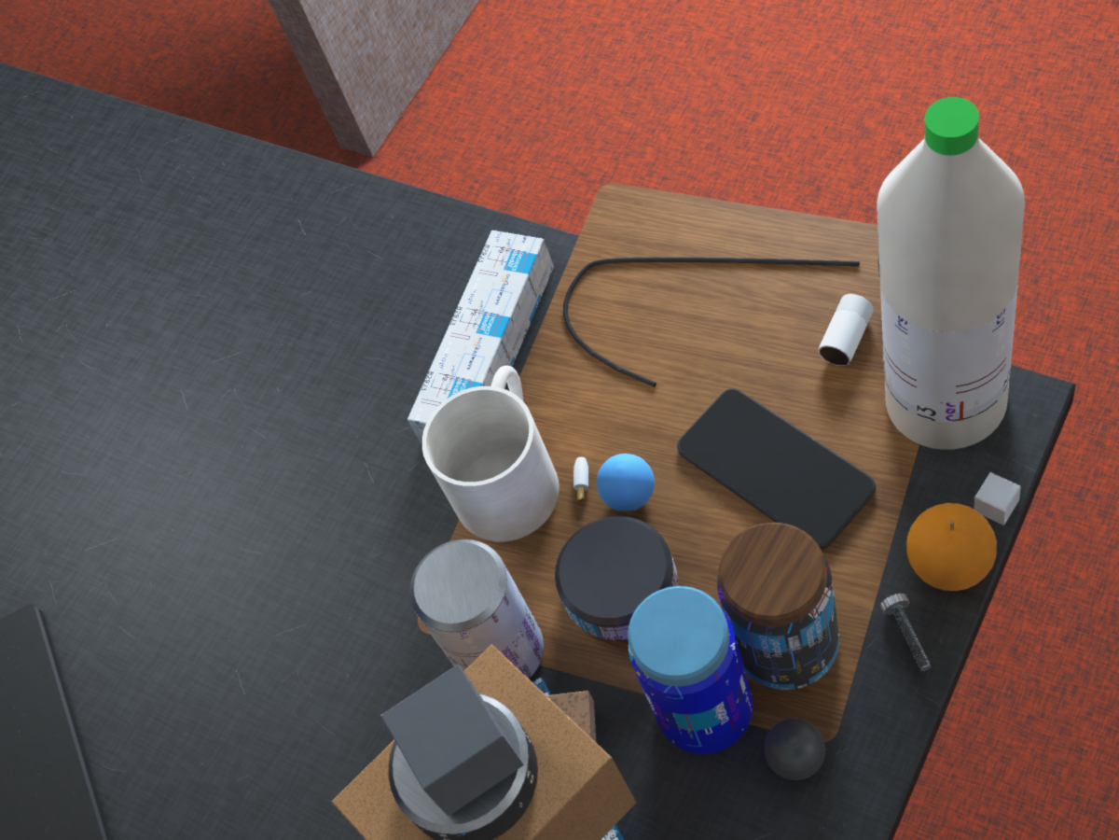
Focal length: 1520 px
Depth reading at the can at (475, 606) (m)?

0.984 m

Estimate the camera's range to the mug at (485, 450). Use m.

1.177 m

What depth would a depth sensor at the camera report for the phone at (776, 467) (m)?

1.119 m

